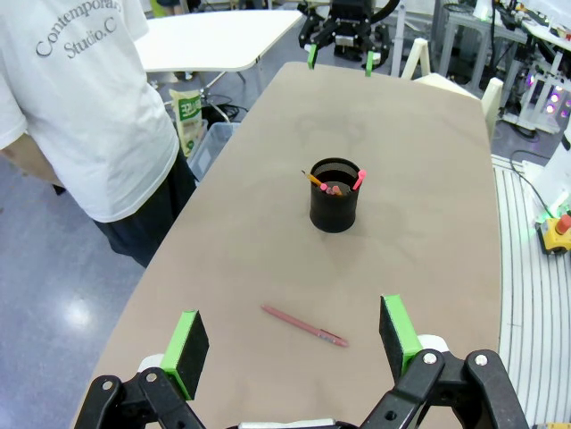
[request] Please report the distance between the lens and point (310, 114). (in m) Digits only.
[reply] 0.756
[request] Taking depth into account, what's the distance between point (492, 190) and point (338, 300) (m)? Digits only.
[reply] 0.416
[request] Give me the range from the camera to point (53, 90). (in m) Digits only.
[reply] 0.443
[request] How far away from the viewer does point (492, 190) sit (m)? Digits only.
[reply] 0.588
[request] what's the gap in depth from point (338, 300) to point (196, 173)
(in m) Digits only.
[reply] 1.381
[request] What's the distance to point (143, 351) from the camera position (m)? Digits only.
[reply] 0.447
